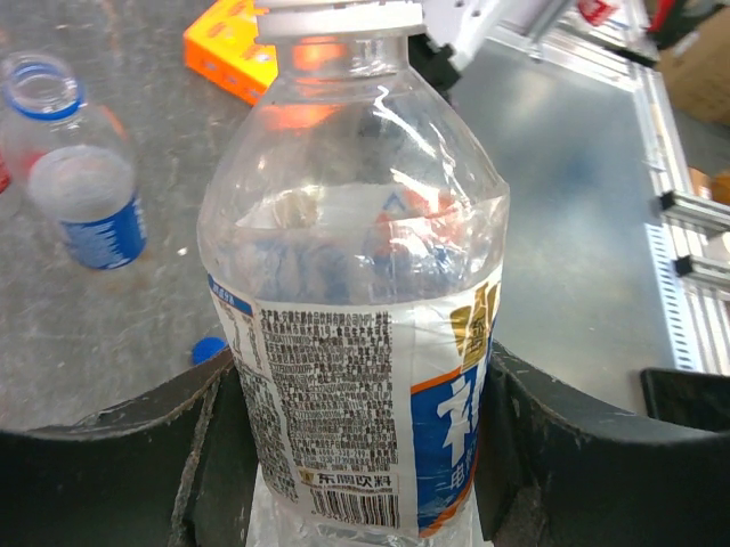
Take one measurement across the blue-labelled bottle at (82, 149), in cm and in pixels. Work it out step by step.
True size ~ 6.2 cm
Endpoints: (26, 191), (118, 123)
Size in pixels = sqrt((118 - 26)**2 + (191 - 123)**2) = 114 px
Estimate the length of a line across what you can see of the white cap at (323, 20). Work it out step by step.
True size ~ 3.1 cm
Endpoints: (258, 20), (422, 20)
Size in pixels = 422 - 258 = 164 px
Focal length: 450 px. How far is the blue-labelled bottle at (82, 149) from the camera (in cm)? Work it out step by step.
Depth = focal length * true size / size in pixels = 450 * 6.2 / 114 = 24.5 cm
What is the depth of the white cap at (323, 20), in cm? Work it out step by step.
Depth = focal length * true size / size in pixels = 450 * 3.1 / 164 = 8.5 cm
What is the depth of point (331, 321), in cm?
7.8
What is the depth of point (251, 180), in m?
0.083
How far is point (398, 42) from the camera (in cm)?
8.5
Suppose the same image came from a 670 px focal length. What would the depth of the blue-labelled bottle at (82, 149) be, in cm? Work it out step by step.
Depth = focal length * true size / size in pixels = 670 * 6.2 / 114 = 36.4 cm
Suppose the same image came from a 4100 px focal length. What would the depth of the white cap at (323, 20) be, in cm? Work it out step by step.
Depth = focal length * true size / size in pixels = 4100 * 3.1 / 164 = 77.5 cm
